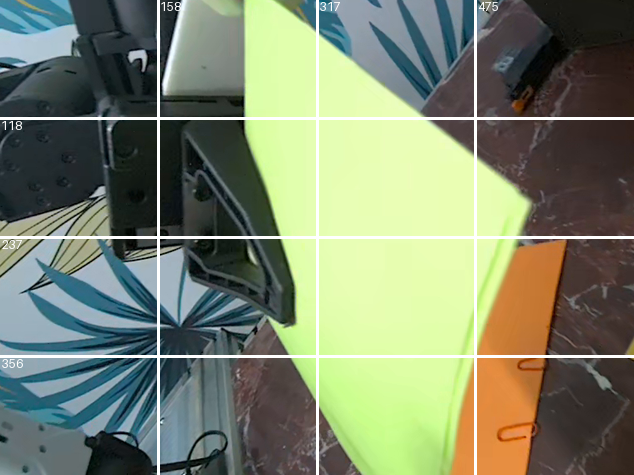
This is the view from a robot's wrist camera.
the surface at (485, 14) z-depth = 73.1 cm
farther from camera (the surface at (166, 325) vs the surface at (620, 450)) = the surface at (166, 325)
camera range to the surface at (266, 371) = 65.3 cm
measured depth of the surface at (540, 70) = 48.8 cm
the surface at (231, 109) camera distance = 23.0 cm
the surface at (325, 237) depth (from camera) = 16.1 cm
